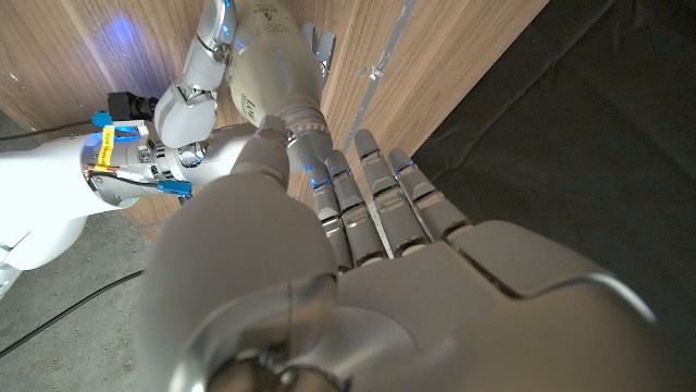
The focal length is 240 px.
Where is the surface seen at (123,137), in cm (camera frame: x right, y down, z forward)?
(-20.4, -5.5, 22.5)

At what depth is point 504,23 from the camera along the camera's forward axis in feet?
1.29

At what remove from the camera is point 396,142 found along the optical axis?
2.036 feet

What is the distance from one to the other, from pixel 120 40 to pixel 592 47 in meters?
0.60

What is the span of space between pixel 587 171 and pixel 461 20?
295 mm

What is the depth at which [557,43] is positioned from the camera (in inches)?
15.17

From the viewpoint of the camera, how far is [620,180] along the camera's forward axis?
0.35 meters

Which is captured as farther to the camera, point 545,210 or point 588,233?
point 545,210

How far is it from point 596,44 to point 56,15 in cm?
63.5

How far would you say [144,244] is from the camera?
0.73 metres

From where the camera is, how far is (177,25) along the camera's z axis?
0.25 metres

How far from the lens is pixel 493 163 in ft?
1.72

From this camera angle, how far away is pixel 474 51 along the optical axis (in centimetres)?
42.8

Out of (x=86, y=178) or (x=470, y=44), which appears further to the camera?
(x=470, y=44)

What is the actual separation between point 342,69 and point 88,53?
29.0 centimetres

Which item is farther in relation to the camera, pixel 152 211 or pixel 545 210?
pixel 152 211

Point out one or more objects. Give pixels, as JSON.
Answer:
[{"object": "cap", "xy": [308, 120]}]

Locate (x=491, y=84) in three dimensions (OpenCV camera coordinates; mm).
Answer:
(303, -222, 494)
